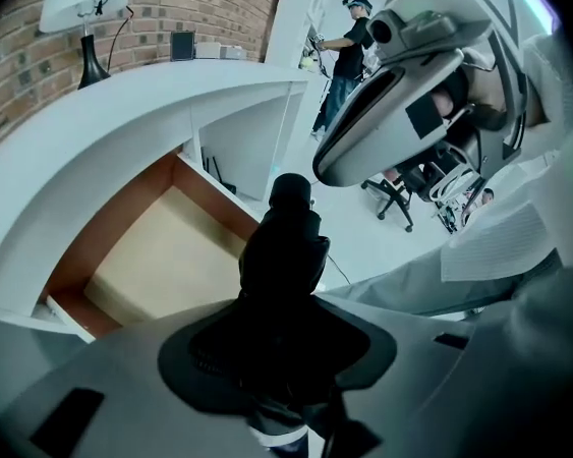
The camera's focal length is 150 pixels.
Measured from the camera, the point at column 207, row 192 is 25.6 centimetres away.
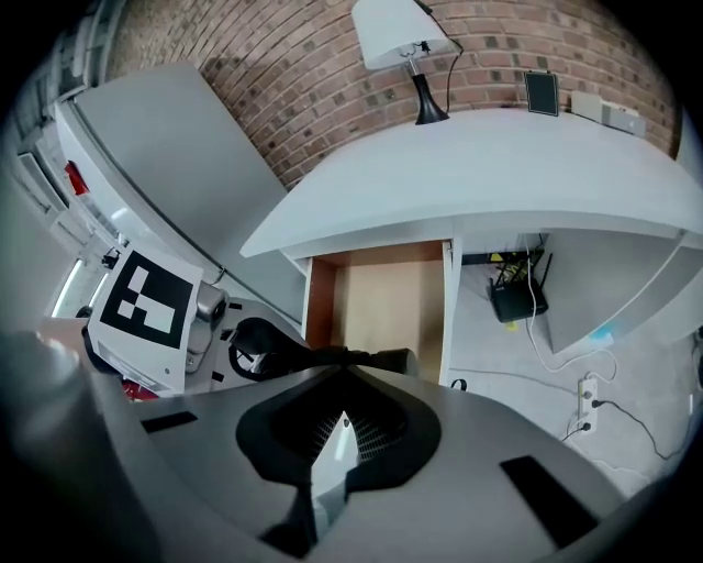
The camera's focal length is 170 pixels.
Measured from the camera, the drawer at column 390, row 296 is 37.2 centimetres away.
